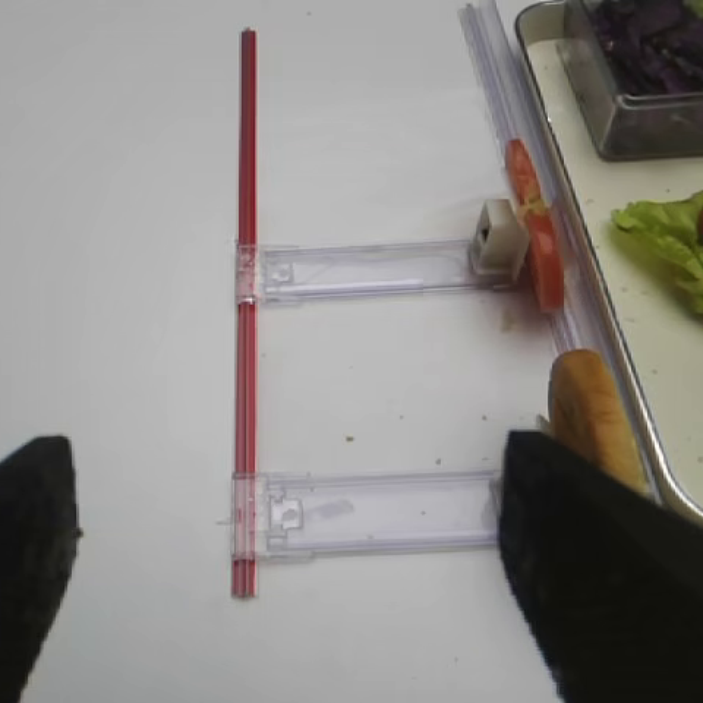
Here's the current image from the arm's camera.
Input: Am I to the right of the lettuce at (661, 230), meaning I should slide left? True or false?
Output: False.
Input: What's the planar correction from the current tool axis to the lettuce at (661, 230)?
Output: 203 mm right; 27 mm down.
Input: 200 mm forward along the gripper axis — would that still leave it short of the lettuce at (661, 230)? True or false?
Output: True.
